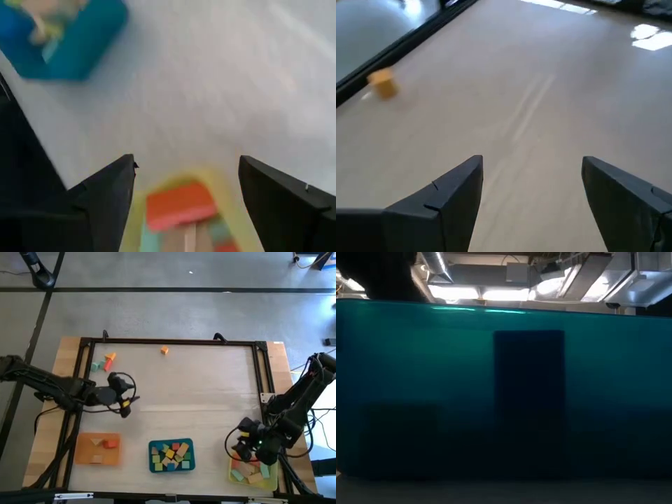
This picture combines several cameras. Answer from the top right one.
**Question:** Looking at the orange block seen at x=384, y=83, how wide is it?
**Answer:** 3.5 centimetres.

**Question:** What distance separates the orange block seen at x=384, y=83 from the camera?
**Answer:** 35.4 centimetres.

